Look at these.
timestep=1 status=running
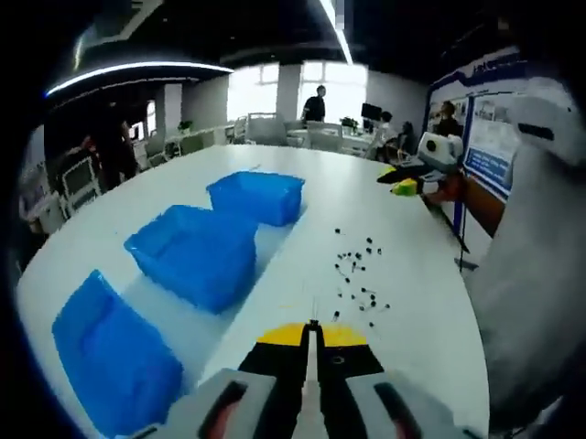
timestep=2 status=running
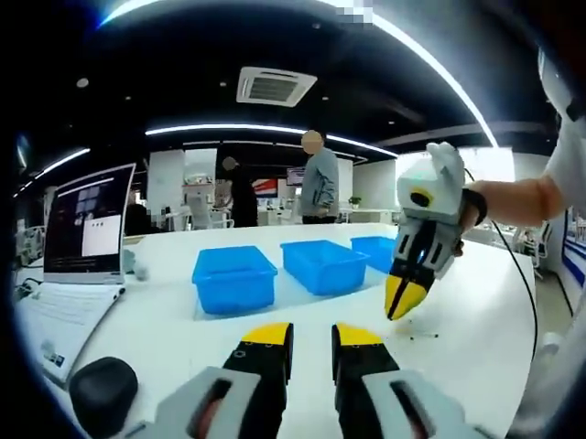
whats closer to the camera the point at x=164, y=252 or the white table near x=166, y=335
The white table near x=166, y=335.

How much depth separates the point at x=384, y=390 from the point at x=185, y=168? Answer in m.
3.203 m.

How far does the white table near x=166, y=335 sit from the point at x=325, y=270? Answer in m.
0.252 m.

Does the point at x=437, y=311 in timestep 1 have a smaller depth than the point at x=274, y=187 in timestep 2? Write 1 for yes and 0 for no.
1

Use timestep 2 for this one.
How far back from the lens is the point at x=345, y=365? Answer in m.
0.068 m.

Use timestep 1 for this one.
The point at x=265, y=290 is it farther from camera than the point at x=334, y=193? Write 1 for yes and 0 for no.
0

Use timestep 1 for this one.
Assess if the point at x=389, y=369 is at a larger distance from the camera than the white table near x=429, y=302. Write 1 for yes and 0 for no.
0

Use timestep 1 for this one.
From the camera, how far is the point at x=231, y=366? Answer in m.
0.136 m.

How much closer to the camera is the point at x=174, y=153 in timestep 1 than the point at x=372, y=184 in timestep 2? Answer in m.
1.908 m.

